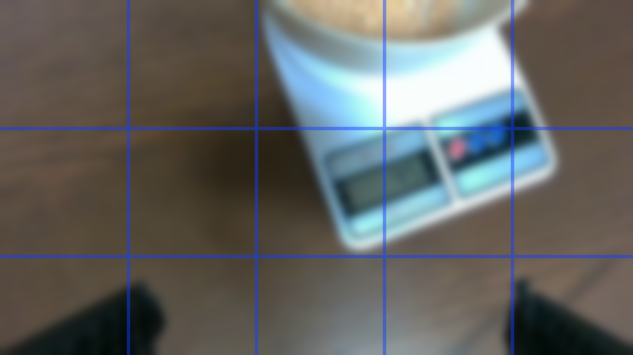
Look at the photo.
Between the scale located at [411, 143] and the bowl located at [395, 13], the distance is 8.0 centimeters.
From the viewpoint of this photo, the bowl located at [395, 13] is 23.3 centimeters away.
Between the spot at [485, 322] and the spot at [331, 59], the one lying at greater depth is the spot at [485, 322].
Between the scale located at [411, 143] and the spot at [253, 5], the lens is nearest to the scale located at [411, 143].
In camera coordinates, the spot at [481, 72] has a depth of 24.8 centimeters.
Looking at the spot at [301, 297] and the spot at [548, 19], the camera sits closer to the spot at [301, 297].
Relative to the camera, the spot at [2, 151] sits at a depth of 26.1 centimeters.
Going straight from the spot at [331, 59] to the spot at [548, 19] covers 19.9 centimeters.
